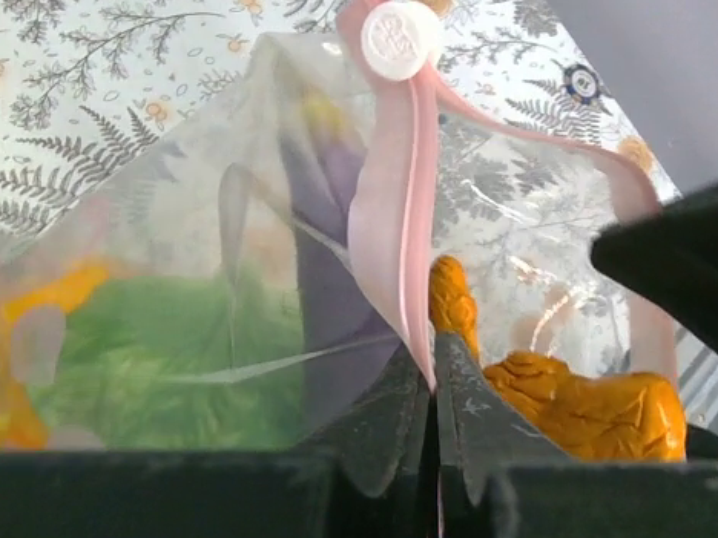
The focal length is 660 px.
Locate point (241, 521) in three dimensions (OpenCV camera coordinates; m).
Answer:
(-0.006, 0.012, 0.033)

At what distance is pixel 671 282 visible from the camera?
196 millimetres

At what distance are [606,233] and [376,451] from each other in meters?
0.157

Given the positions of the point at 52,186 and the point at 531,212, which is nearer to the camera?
the point at 52,186

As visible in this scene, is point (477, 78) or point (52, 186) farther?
point (477, 78)

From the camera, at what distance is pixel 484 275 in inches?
20.27

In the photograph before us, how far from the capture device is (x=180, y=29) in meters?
0.486

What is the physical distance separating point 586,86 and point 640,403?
509mm

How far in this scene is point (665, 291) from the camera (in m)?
0.199

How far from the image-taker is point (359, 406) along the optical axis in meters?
0.098

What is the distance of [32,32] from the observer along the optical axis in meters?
0.455

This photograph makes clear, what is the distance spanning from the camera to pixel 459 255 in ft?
1.677

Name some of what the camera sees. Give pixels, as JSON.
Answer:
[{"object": "zip-top bag", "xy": [175, 287]}]

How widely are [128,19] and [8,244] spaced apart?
0.177 metres

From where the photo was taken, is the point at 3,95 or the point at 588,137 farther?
the point at 588,137

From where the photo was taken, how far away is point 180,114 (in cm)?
47.1

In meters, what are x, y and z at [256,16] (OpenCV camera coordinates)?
(-0.075, -0.191, 0.507)

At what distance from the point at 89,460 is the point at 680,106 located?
677 mm
